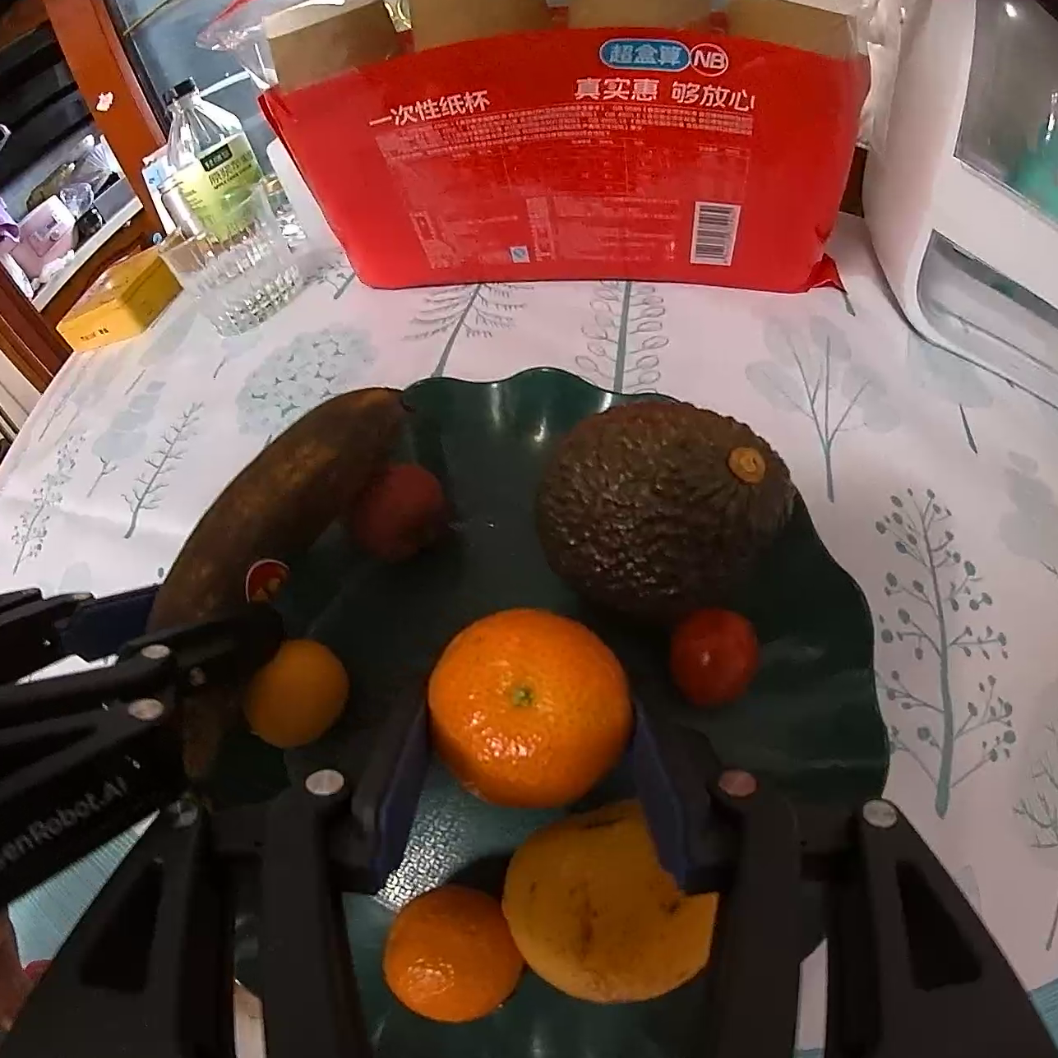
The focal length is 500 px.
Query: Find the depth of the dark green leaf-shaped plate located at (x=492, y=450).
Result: 18.1cm
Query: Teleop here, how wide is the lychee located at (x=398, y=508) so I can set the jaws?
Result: 3.3cm
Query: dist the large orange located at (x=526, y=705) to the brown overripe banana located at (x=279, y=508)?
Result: 9.3cm
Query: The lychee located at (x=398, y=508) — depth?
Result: 15.5cm
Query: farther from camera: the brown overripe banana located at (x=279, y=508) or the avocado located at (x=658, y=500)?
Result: the brown overripe banana
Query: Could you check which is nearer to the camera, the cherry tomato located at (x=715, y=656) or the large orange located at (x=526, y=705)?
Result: the large orange
